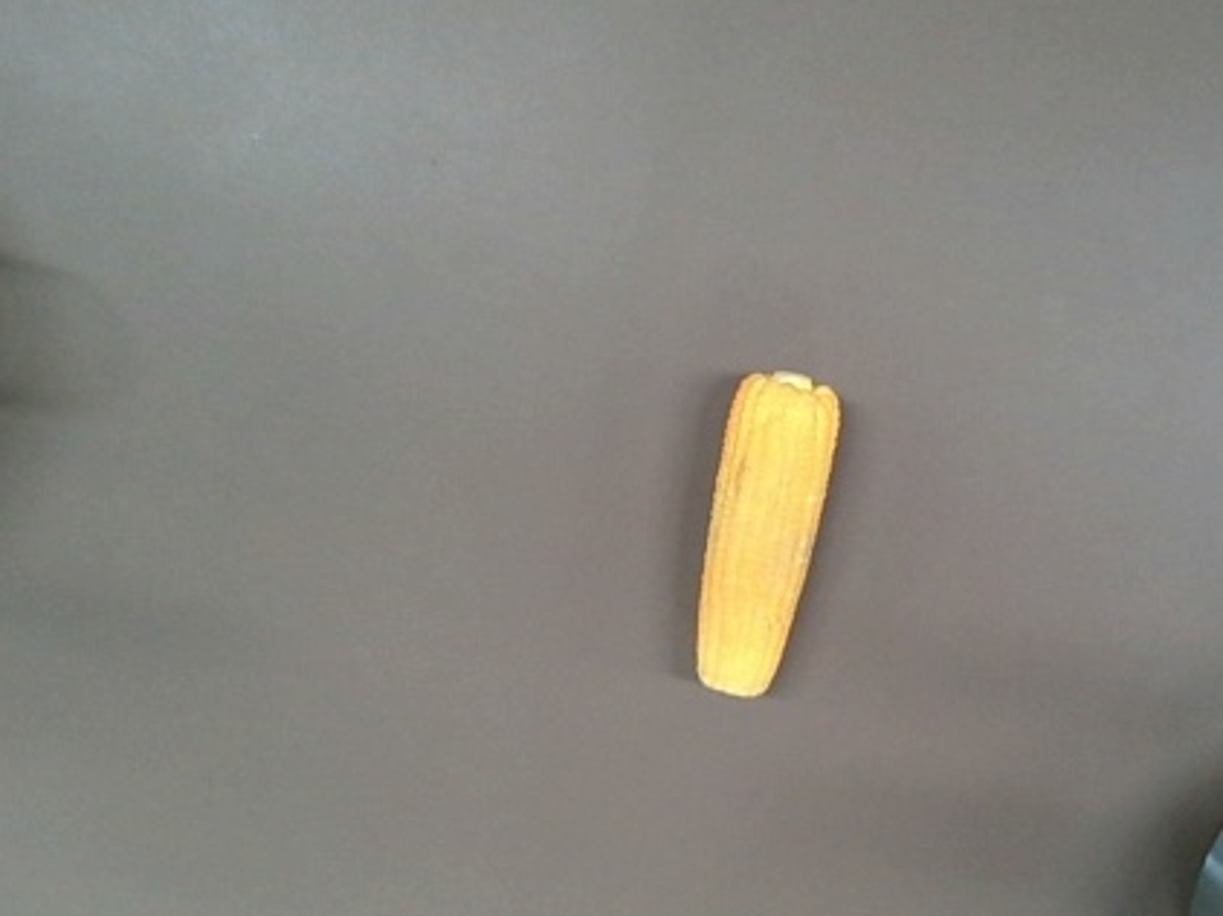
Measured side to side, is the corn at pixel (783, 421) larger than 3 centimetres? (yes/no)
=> Yes
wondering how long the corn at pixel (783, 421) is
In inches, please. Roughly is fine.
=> 6 inches
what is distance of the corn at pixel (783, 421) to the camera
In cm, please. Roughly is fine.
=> 51 centimetres
